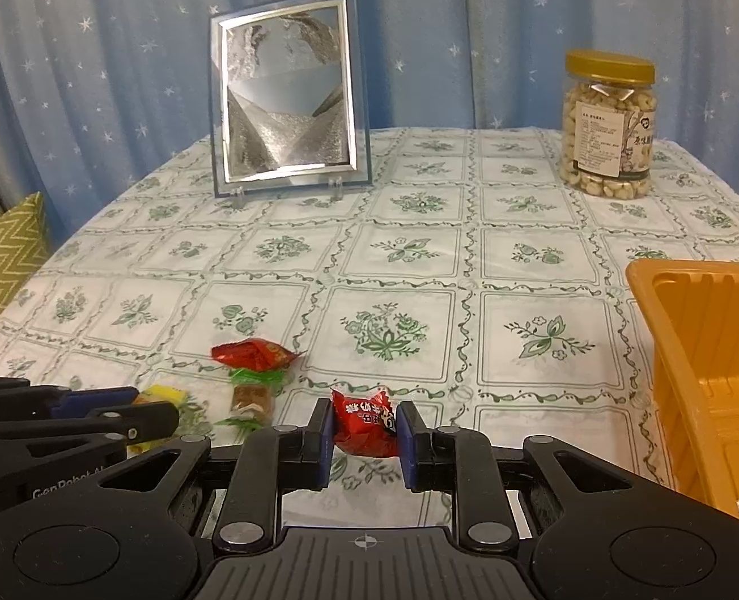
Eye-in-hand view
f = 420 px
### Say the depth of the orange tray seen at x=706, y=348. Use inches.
roughly 6.9 inches

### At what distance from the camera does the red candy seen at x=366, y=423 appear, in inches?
roughly 5.1 inches

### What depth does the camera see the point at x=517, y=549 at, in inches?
roughly 2.1 inches

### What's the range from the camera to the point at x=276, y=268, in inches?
roughly 12.6 inches

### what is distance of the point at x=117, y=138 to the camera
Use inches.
roughly 28.9 inches

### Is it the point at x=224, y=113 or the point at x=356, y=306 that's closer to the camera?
the point at x=356, y=306

